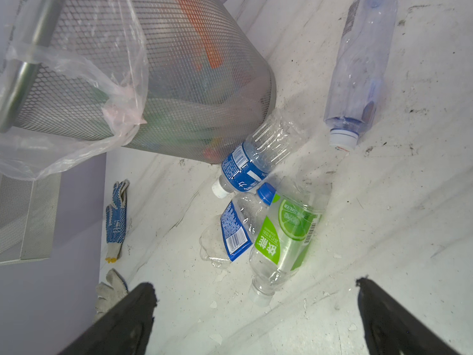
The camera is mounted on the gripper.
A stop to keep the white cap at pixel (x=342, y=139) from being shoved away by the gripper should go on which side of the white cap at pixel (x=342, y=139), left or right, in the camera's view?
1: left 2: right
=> 2
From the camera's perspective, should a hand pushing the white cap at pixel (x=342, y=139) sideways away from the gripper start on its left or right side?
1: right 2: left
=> 2
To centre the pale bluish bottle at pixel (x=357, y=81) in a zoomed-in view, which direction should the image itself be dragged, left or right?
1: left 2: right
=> 1
